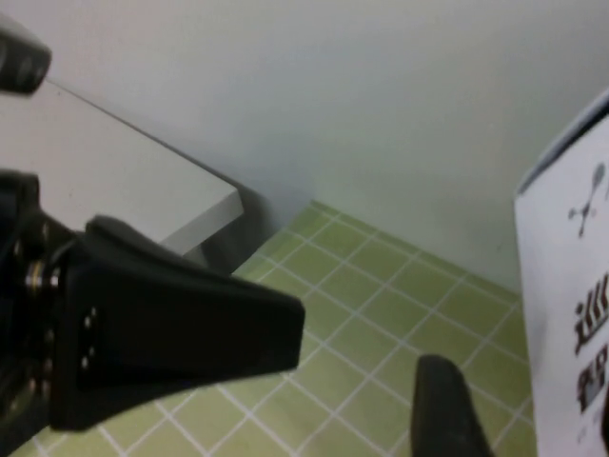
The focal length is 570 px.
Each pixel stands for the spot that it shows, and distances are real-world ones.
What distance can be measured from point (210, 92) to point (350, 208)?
189mm

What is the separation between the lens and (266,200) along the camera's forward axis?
2.138 feet

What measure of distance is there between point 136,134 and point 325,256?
1.129 feet

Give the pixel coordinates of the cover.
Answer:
(571, 287)

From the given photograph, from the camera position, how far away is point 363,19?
40.0cm

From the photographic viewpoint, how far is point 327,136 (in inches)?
19.91

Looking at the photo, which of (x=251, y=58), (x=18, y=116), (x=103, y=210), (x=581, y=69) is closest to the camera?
(x=581, y=69)

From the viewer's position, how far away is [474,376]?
0.411 m

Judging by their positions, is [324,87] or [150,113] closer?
[324,87]

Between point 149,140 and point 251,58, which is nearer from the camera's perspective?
point 251,58

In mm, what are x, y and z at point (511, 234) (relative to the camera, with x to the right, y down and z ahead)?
(160, -1, 430)

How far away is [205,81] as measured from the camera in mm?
585

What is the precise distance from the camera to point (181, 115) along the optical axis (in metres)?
0.665

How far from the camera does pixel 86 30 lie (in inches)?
27.41

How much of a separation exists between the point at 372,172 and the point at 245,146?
6.77 inches

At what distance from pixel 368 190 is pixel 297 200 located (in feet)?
0.371

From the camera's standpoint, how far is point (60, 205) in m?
0.644

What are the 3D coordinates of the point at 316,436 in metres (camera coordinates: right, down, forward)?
(0.013, 0.137, 0.394)
